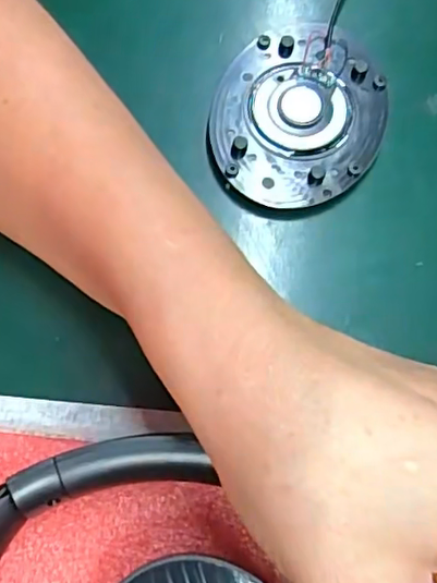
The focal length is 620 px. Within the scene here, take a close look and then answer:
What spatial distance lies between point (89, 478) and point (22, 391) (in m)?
0.05

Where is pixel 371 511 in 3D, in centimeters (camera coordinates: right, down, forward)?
(3.3, 4.8, 14.4)

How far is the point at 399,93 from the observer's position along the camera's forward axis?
26.4cm

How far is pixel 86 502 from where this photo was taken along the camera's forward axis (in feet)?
0.68

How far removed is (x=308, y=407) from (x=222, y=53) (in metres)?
0.17

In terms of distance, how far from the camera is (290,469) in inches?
5.74

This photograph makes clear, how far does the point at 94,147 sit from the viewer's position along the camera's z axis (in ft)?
0.59

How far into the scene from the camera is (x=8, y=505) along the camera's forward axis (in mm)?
184

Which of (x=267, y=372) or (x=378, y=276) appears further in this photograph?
(x=378, y=276)

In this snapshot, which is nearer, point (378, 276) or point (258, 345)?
point (258, 345)

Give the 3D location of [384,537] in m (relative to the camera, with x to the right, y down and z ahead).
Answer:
(0.036, 0.054, 0.144)

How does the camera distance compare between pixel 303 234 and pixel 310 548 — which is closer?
pixel 310 548

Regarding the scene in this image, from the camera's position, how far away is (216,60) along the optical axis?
0.859 ft

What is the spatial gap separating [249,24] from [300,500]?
20.4 cm

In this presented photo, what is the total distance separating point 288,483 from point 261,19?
0.20 meters

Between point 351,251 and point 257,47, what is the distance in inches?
3.75

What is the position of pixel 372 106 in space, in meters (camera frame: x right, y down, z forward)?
(0.062, -0.076, 0.259)

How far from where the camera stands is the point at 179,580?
0.18 metres

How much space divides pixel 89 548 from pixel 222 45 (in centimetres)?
20.4

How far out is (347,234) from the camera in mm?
246

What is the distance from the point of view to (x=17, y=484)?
18.3cm
